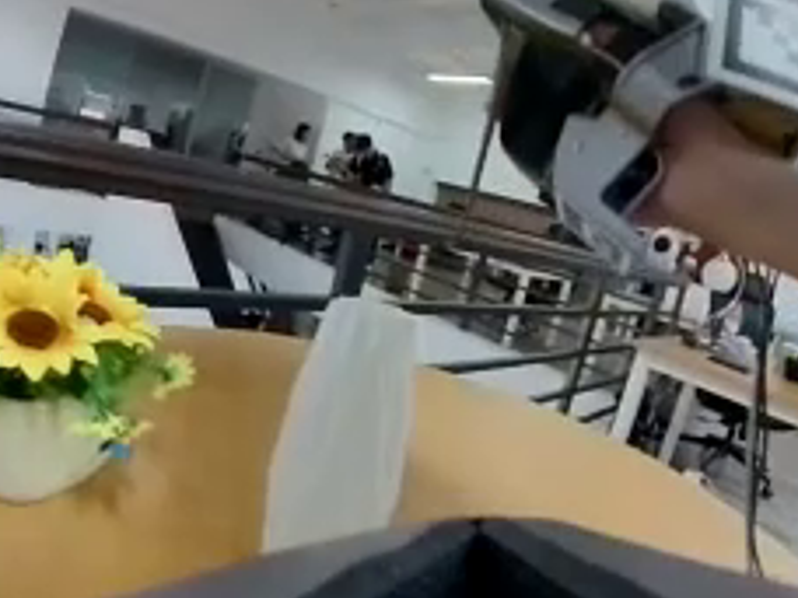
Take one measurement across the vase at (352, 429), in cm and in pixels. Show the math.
Real size ≈ 6.6 cm
Edges: (285, 417), (412, 440)
Apparent size = √((412 - 285)² + (440 - 417)²) = 129 px
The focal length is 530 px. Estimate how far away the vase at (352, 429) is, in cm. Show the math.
Distance = focal length · real size / apparent size = 530 · 6.6 / 129 = 27.1 cm
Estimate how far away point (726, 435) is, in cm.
265.8
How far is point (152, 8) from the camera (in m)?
4.630
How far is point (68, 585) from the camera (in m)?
0.236
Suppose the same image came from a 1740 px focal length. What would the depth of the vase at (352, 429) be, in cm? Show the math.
Distance = focal length · real size / apparent size = 1740 · 6.6 / 129 = 89.0 cm
